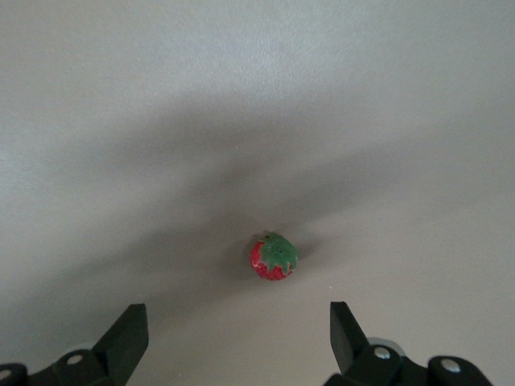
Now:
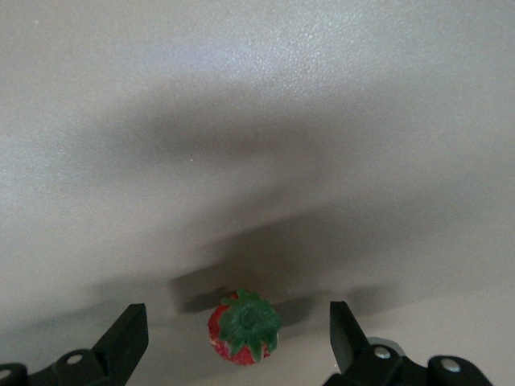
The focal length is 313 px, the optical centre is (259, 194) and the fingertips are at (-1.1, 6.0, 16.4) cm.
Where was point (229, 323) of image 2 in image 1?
[266, 252]
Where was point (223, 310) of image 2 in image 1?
[261, 244]
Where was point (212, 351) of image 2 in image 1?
[251, 272]
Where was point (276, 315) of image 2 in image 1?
[294, 247]
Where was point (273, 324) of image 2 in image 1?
[293, 252]
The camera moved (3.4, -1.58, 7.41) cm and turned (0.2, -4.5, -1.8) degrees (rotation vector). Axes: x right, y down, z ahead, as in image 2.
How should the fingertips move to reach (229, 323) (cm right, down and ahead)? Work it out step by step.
Same point in image 1: (266, 252)
Lens distortion: small
With the camera's turn undone = (266, 252) rotated by (-0.2, 4.5, 1.8) degrees = (289, 254)
Parallax in y = 254 - 323 = -69 px
Pixels from centre = 254 - 194 = 60 px
Depth = (focal length · move down - pixels from centre · move ahead) / parallax = (313 · (-1.58) - 60 · 7.41) / (-69) = (-494.54 - 444.6) / (-69) = -939.14 / (-69) = 13.6 cm
Right of the camera = (x - centre x) · depth / focal length = (229 - 259) · 13.6 / 313 = -1.3 cm
Down from the camera = (y - centre y) · depth / focal length = (323 - 194) · 13.6 / 313 = 5.6 cm
From the fingertips = (right, down, depth) - fingertips = (-1.3, 5.6, 13.6) - (-1.1, 6.0, 16.4) = (-0.2, -0.4, -2.8) cm
Would closing now pinch that exact spot? maybe
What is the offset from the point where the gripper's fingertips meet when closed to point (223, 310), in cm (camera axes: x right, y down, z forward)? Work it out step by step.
Same point in image 1: (261, 244)
Lens distortion: small
With the camera's turn undone = (261, 244) rotated by (-0.2, 4.5, 1.8) degrees = (284, 246)
Parallax in y = 246 - 310 = -64 px
Pixels from centre = 246 - 194 = 52 px
Depth = (focal length · move down - pixels from centre · move ahead) / parallax = (313 · (-1.58) - 52 · 7.41) / (-64) = (-494.54 - 385.32) / (-64) = -879.86 / (-64) = 13.7 cm
Right of the camera = (x - centre x) · depth / focal length = (223 - 259) · 13.7 / 313 = -1.6 cm
Down from the camera = (y - centre y) · depth / focal length = (310 - 194) · 13.7 / 313 = 5.1 cm
From the fingertips = (right, down, depth) - fingertips = (-1.6, 5.1, 13.7) - (-1.1, 6.0, 16.4) = (-0.5, -0.9, -2.7) cm
Would closing now pinch that exact spot? maybe
